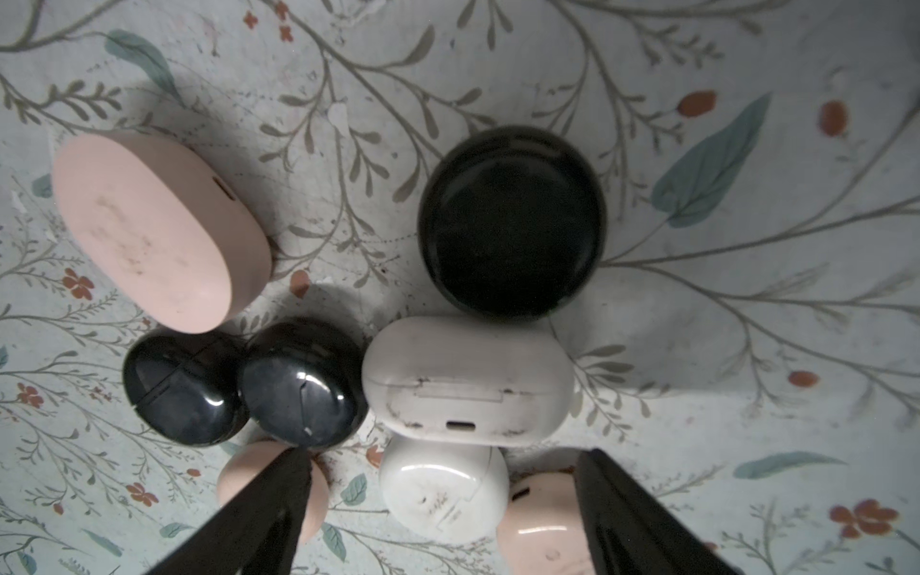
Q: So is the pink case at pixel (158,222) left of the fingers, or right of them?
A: left
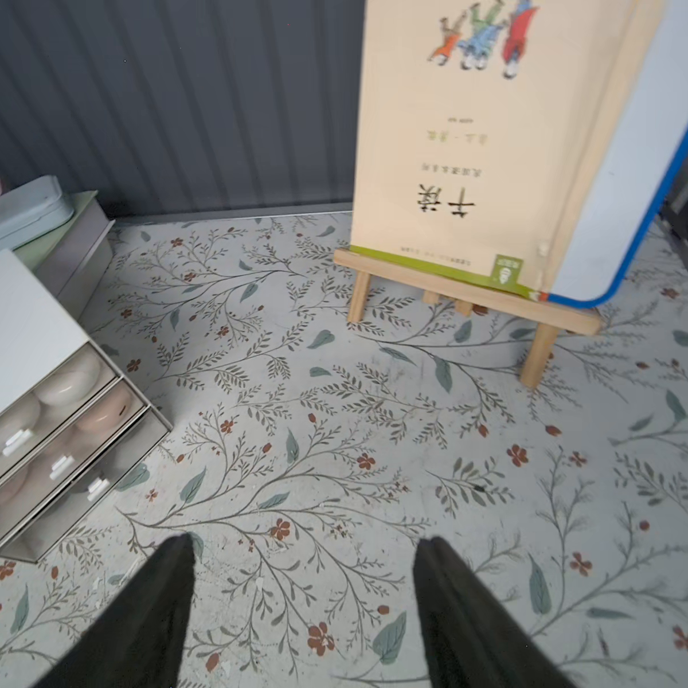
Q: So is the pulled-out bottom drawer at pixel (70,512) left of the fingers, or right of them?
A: left
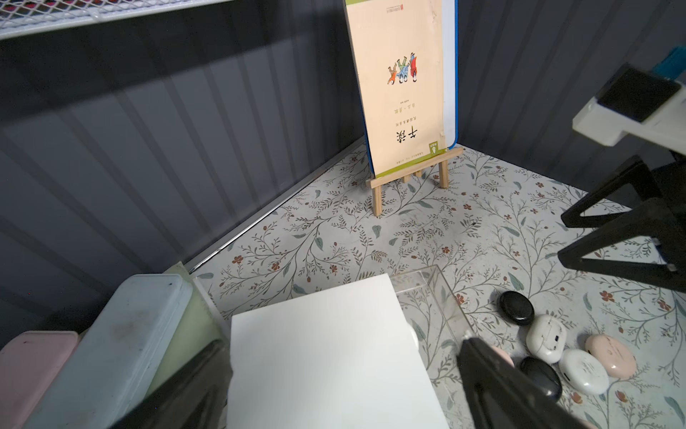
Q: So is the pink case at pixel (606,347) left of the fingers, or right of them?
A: right
